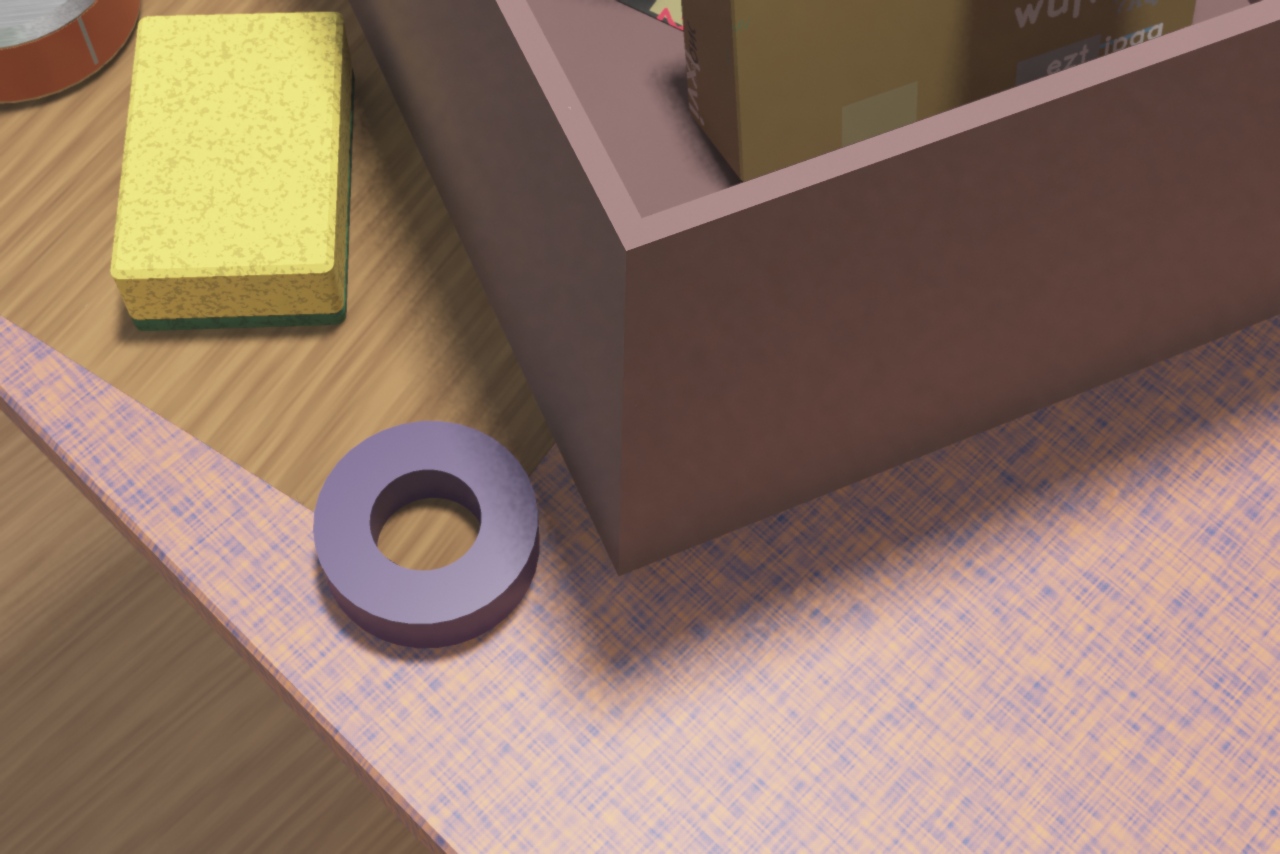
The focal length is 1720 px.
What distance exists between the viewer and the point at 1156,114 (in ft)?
1.319

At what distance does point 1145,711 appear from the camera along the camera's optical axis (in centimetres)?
48.9

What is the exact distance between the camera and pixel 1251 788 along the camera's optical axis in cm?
47.9

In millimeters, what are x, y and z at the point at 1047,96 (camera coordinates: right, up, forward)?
(89, 72, 377)

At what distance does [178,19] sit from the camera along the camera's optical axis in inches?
22.00

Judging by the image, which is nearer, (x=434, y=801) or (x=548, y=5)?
(x=434, y=801)

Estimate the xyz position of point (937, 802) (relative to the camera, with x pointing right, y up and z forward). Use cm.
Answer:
(8.2, -10.4, 47.5)

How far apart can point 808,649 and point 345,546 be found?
0.136m

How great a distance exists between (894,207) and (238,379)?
0.236 meters

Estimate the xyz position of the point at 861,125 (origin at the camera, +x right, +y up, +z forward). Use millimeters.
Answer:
(72, 98, 560)

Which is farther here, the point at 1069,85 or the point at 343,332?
the point at 343,332

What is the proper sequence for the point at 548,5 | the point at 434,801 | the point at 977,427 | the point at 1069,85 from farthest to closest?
the point at 548,5, the point at 977,427, the point at 434,801, the point at 1069,85

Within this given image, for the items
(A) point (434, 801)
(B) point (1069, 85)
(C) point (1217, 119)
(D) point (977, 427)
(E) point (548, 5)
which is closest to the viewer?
(B) point (1069, 85)

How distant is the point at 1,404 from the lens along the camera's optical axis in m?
0.546

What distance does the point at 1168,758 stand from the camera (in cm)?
48.2

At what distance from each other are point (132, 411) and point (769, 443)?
20.0 cm

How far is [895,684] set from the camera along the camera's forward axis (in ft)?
1.611

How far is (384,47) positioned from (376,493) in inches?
6.37

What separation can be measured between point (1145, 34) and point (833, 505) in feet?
0.676

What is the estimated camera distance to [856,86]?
548 millimetres

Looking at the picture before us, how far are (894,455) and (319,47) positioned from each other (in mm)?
226

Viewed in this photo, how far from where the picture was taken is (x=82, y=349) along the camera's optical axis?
53.8cm

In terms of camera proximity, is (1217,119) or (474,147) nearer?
(1217,119)
